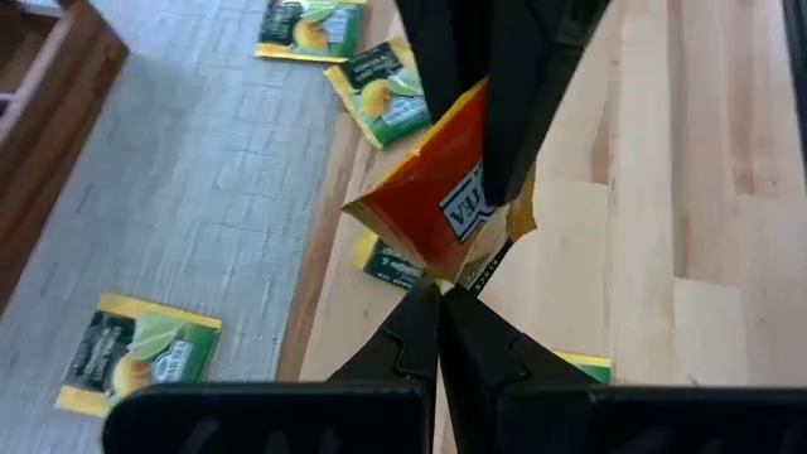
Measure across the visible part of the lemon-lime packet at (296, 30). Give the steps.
Actual span ~ 7.7 cm
Endpoints: (260, 30), (359, 30)
Apparent span = 359 - 260 = 99 px
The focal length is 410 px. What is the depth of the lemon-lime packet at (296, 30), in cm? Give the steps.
Depth = focal length * actual span / apparent span = 410 * 7.7 / 99 = 31.9 cm
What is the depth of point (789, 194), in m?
0.283
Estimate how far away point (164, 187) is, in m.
0.274
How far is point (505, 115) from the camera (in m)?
0.087
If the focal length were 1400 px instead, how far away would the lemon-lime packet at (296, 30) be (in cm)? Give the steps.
Depth = focal length * actual span / apparent span = 1400 * 7.7 / 99 = 108.9 cm
